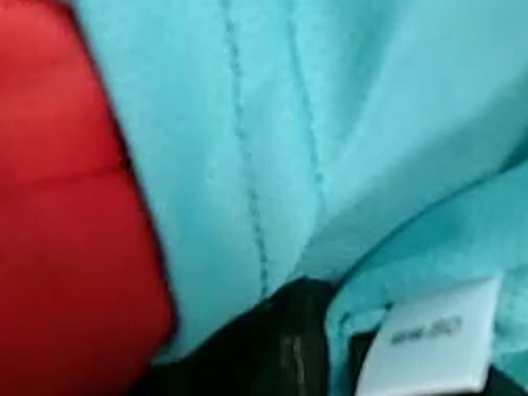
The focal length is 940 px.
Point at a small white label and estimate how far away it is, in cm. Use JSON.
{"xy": [430, 340], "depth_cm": 11.1}
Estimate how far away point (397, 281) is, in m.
0.12
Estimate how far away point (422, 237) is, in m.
0.12
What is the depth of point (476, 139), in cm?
12.0
